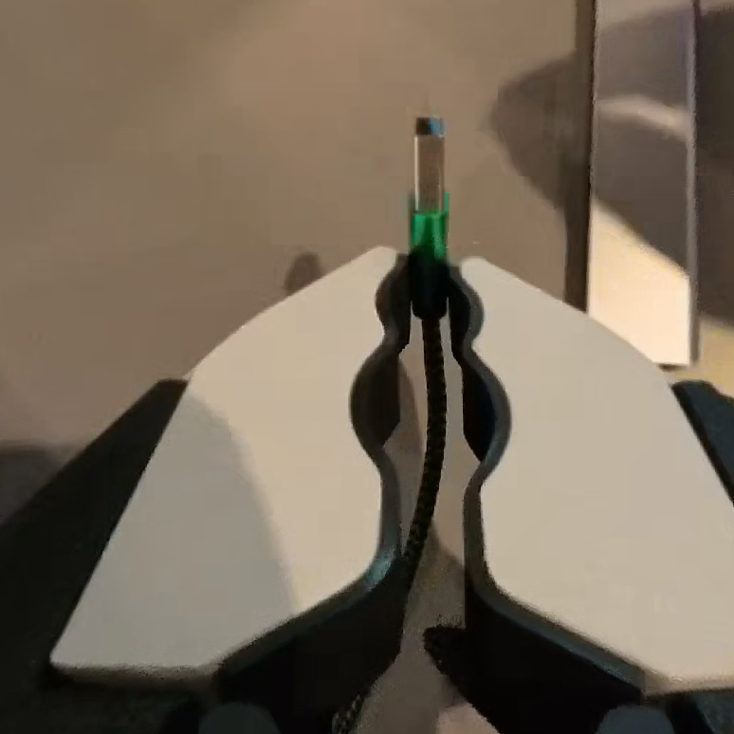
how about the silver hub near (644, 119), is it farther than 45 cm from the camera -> no
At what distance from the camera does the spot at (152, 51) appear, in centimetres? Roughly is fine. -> 21 cm
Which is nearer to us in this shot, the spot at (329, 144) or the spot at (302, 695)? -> the spot at (302, 695)
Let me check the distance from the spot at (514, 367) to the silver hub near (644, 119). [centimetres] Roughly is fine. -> 12 cm
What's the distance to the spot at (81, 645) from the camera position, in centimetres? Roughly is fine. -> 7 cm
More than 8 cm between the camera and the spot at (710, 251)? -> yes
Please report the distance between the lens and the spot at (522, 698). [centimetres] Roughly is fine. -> 7 cm
